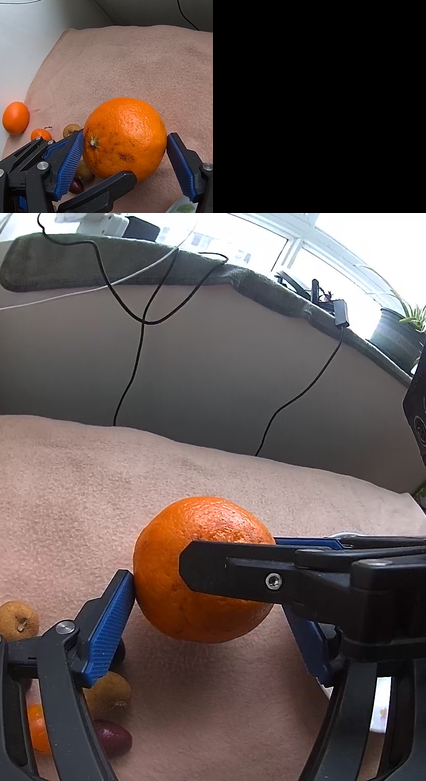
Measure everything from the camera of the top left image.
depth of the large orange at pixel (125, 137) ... 10.3 centimetres
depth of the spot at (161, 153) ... 10.8 centimetres
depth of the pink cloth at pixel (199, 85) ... 14.4 centimetres
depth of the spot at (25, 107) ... 33.3 centimetres
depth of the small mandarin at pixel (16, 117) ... 30.8 centimetres
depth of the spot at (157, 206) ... 12.9 centimetres
